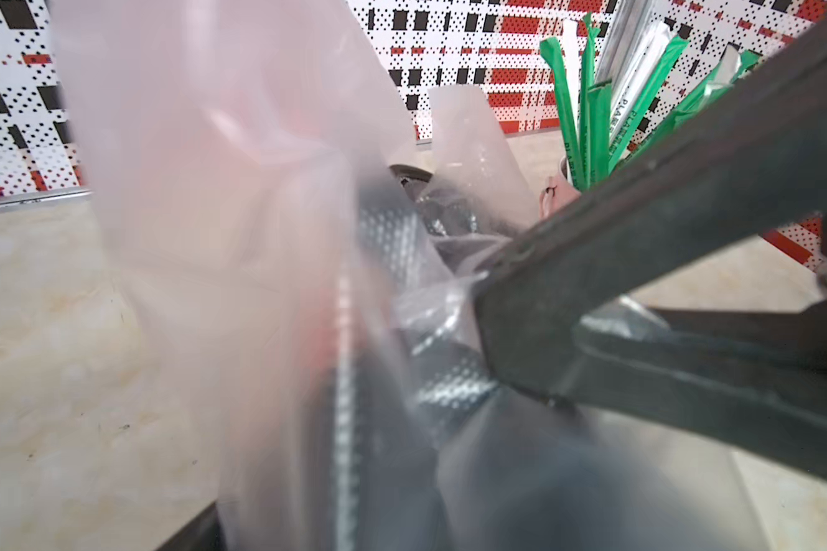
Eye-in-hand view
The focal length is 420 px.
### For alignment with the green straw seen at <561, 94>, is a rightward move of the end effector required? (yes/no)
Yes

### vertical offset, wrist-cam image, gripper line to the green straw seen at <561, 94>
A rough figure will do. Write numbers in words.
Six centimetres up

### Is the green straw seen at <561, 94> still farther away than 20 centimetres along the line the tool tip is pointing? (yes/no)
Yes

